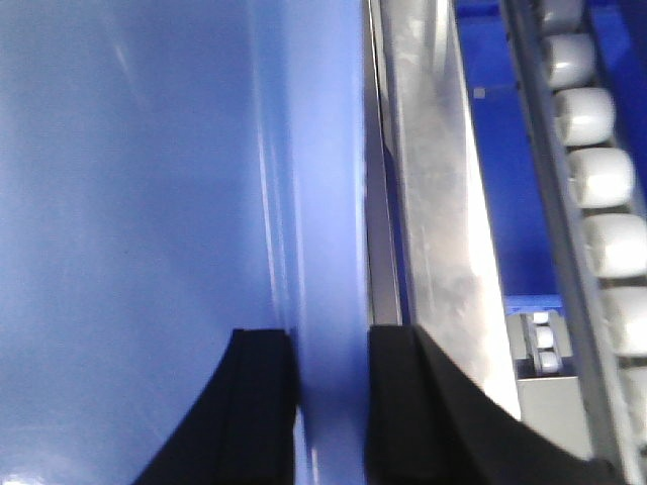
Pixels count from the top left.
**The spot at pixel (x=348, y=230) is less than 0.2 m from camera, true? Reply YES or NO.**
YES

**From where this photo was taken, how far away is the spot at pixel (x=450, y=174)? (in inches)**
9.1 in from the camera.

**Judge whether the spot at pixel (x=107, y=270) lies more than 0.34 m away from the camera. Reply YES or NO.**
NO

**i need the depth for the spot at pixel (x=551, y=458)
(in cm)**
6.6 cm, roughly.

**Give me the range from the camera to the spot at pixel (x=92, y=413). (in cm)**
19.0 cm from the camera.

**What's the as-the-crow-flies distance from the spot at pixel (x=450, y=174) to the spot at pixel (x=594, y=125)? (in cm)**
Roughly 9.2 cm.

